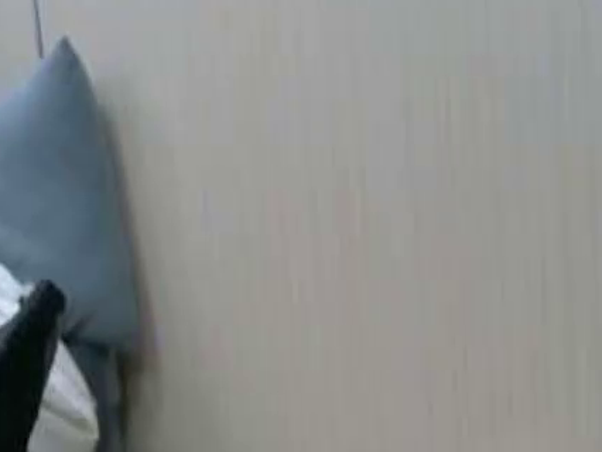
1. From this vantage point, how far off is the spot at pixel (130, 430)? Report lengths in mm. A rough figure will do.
1397
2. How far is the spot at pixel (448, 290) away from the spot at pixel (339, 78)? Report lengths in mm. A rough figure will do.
318
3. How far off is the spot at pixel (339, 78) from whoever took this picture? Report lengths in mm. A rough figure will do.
1174
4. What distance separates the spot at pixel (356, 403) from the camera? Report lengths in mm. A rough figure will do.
1212
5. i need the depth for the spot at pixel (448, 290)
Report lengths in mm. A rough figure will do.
1136
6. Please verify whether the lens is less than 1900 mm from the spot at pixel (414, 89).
yep
